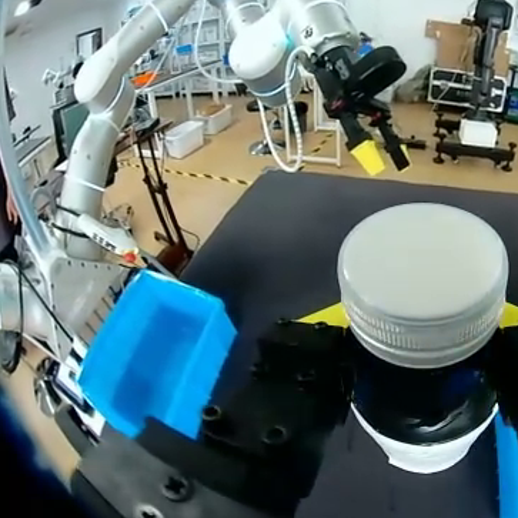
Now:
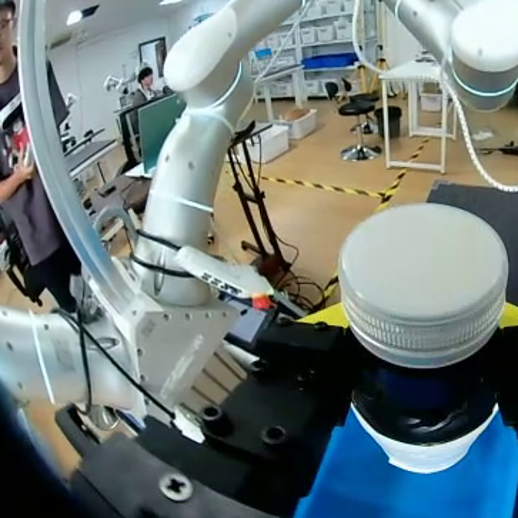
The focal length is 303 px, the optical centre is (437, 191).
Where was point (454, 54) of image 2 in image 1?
[234, 67]
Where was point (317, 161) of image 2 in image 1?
[227, 156]
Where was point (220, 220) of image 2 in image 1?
[137, 214]
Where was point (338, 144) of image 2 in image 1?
[249, 139]
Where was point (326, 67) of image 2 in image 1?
hidden
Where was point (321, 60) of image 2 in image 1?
hidden
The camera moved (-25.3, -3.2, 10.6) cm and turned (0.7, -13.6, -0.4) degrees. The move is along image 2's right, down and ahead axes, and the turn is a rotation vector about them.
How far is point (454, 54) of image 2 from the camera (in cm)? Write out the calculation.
Same point in image 1: (234, 67)
Lens distortion: too large to triangulate
Depth ≈ 34.7 cm
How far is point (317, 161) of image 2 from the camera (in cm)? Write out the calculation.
Same point in image 1: (227, 156)
Lens distortion: too large to triangulate
Depth ≈ 237.9 cm
